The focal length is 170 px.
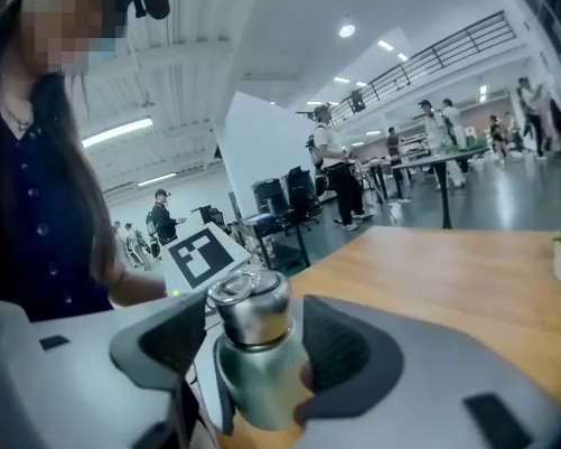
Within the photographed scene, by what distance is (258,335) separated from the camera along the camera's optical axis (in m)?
0.076

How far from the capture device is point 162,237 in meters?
2.116

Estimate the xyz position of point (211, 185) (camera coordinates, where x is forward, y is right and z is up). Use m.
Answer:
(4.535, -2.002, 1.134)

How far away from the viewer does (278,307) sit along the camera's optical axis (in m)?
0.076

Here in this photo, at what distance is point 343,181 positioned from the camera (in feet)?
7.653

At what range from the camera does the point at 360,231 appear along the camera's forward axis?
7.380 ft

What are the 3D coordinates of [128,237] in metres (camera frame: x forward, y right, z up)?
(2.972, -3.475, -0.380)

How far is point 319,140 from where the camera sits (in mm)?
1818

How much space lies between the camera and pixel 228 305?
72mm

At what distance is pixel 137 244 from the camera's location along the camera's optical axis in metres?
3.124

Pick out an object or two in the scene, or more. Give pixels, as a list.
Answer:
- silver lid [250,307]
